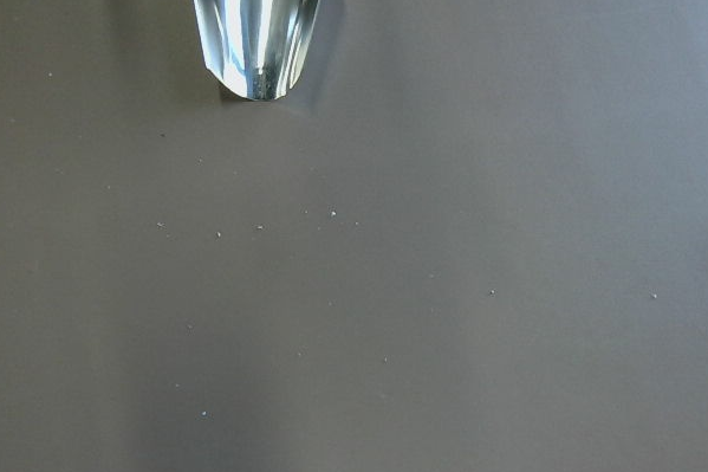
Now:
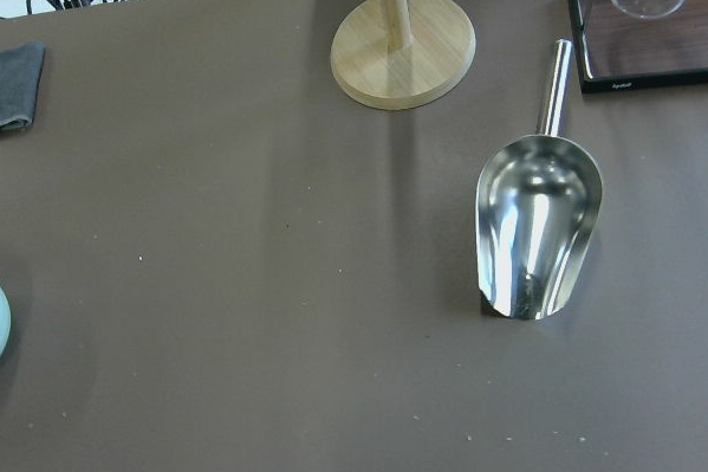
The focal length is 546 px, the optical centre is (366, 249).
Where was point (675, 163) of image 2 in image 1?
out of view
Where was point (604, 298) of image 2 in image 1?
[348, 66]
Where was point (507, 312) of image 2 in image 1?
[244, 94]
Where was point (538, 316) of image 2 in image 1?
[277, 94]
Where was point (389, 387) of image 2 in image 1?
[127, 197]
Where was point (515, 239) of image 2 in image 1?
[243, 7]
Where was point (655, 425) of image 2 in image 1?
[402, 188]
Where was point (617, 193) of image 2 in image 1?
out of view
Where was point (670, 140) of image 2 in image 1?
out of view
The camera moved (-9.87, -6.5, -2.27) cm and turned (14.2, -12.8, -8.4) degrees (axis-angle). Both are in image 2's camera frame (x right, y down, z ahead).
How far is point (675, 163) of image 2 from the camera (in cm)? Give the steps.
Same point in image 1: out of view, so can't triangulate
Depth ≈ 46.5 cm
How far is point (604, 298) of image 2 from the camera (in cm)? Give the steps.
Same point in image 1: (348, 66)
Lens distortion: small
With the camera's turn undone = (348, 66) rotated by (-14.2, 12.8, 8.4) degrees = (486, 214)
Parallax in x = 486 − 604 = -118 px
Pixels from centre = 486 − 366 = 120 px
Depth = (focal length × move right − pixels from centre × move ahead) / parallax = (546 × (-9.87) − 120 × (-2.27)) / (-118) = (-5389.02 − (-272.4)) / (-118) = -5116.62 / (-118) = 43.4 cm
